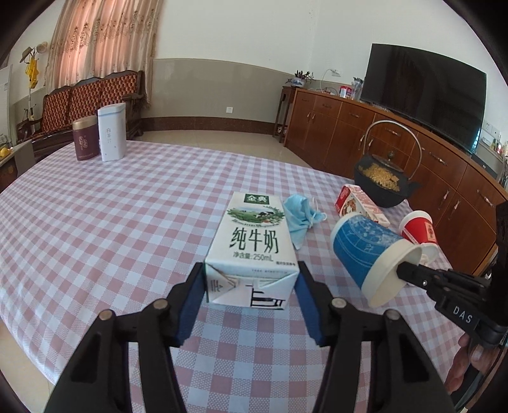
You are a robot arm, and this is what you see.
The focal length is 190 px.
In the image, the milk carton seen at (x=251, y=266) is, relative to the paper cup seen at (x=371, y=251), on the left.
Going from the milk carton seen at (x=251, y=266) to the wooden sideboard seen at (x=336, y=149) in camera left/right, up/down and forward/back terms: 29.5 inches to the right, 23.6 inches up and 53.9 inches forward.
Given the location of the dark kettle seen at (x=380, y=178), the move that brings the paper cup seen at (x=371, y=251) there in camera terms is 6.7 inches to the right, 4.2 inches up and 7.6 inches forward.
